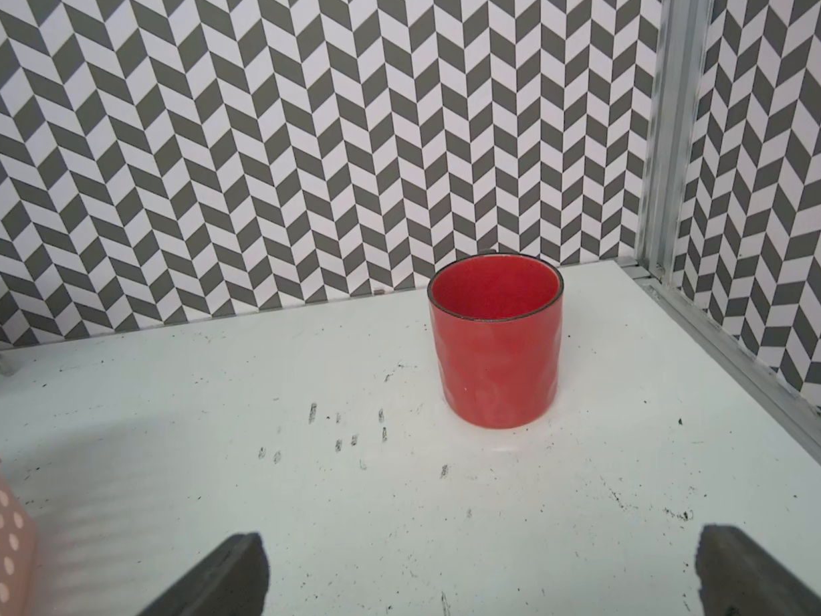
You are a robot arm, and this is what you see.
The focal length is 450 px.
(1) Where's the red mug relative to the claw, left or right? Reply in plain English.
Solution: Right, judging by the image.
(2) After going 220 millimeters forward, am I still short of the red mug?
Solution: No
